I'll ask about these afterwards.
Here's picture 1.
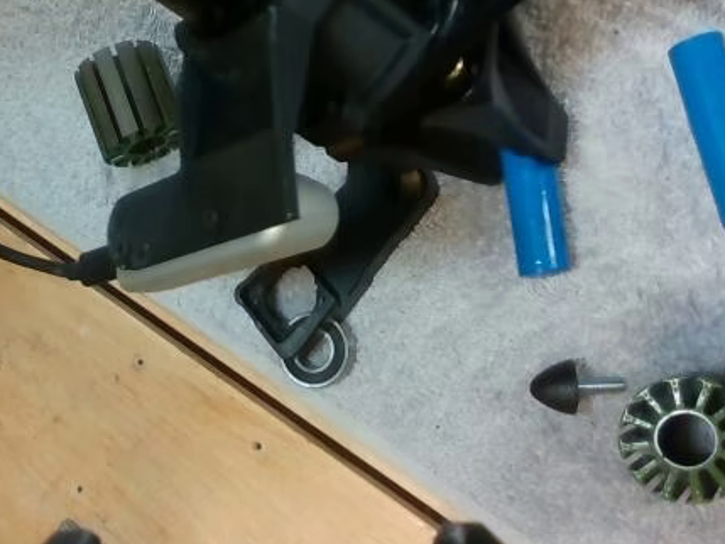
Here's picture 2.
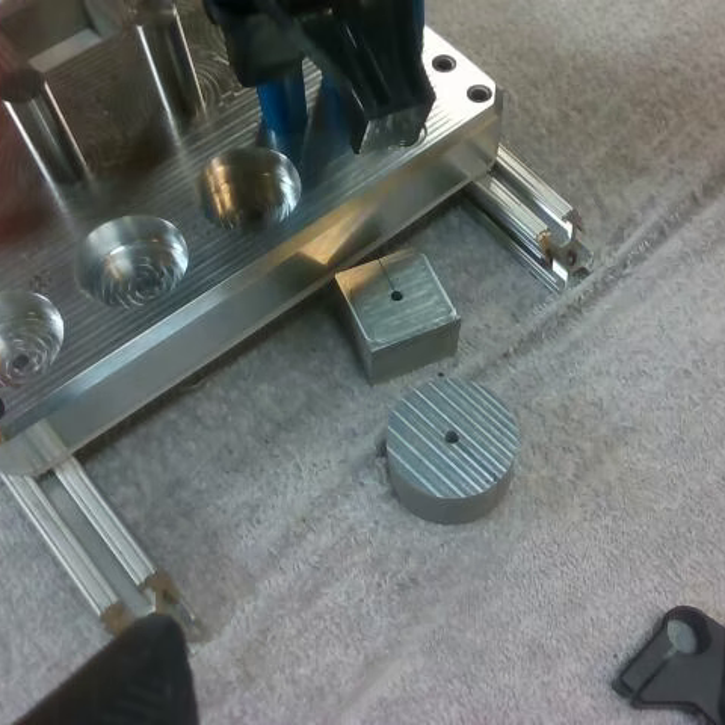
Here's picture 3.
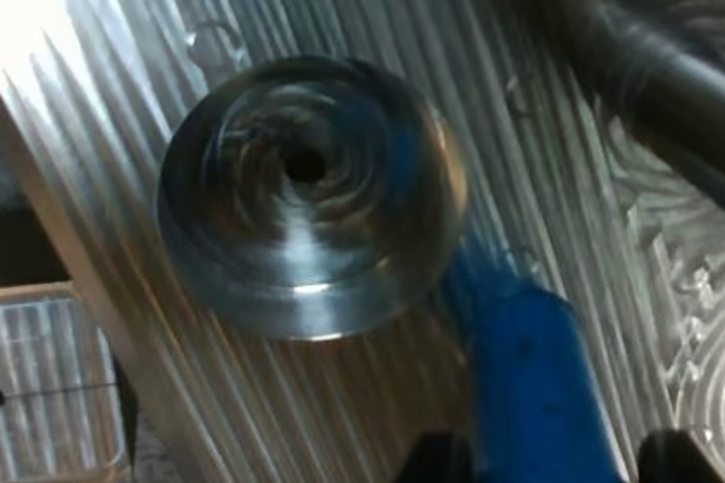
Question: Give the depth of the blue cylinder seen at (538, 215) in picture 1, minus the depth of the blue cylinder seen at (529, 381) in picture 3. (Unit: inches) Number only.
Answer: 10.0

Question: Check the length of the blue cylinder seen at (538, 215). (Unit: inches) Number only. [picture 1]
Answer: 1.7

